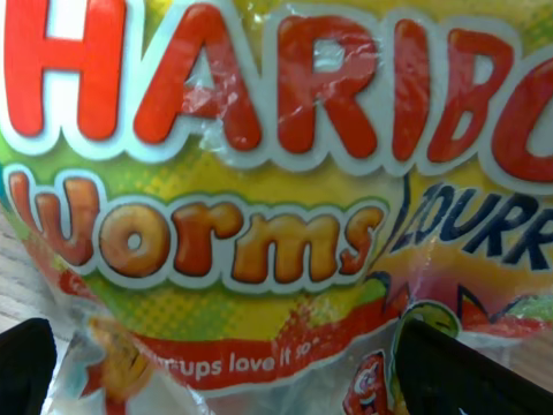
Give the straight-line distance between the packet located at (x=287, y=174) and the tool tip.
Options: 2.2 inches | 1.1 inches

2.2 inches

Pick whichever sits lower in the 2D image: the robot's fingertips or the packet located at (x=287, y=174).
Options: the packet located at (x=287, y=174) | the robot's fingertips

the robot's fingertips

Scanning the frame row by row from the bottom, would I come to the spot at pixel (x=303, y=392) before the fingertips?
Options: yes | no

yes

